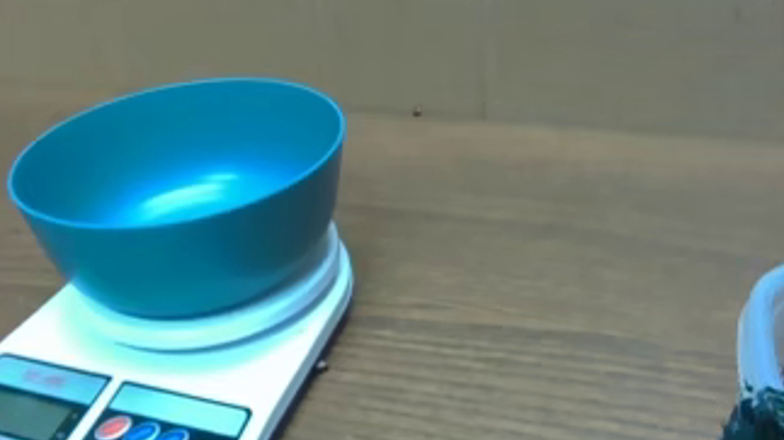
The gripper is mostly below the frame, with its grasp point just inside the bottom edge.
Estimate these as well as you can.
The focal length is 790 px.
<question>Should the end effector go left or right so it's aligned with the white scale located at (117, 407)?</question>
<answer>left</answer>
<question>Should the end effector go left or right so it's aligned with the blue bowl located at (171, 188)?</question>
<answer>left</answer>
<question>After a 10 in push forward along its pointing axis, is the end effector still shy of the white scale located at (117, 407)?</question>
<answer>Nope.</answer>
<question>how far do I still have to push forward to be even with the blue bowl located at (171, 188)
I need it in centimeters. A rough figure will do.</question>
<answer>34</answer>
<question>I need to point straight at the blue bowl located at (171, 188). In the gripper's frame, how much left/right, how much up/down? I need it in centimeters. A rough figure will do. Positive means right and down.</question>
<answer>[-10, 15]</answer>
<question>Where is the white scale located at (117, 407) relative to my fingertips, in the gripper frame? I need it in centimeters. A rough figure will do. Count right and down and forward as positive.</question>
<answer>[-10, 18, 20]</answer>
